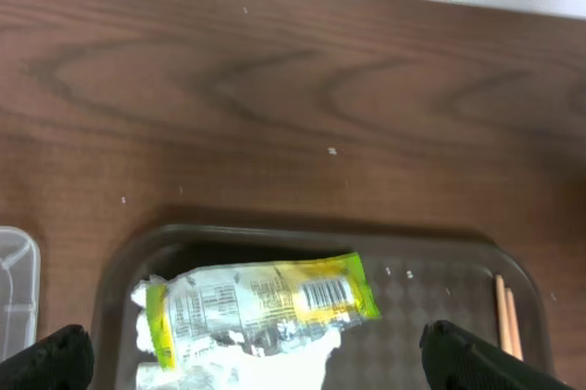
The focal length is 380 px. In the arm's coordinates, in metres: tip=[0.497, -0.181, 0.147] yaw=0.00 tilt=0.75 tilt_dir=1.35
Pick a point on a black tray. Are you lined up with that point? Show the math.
Black tray: pixel (429, 274)
Where the gripper would land if it went straight down: (211, 328)
Gap right in the picture ≈ 0.157 m
Gap up in the picture ≈ 0.036 m
Picture right, in the arm's axes = (cos(yaw), sin(yaw)) = (cos(0.00), sin(0.00)) = (1.000, 0.000)
Picture up, in the arm's axes = (-sin(yaw), cos(yaw)) = (0.000, 1.000)
Move = gap right · picture right + gap up · picture up = 0.157 · (1.000, 0.000) + 0.036 · (0.000, 1.000) = (0.157, 0.036) m
New position = tip + move = (0.497, -0.181) + (0.157, 0.036) = (0.654, -0.145) m
Distance to move = √(0.157² + 0.036²) = 0.161 m
Lined up (within 0.02 m)? 0.161 ≥ 0.02, so no
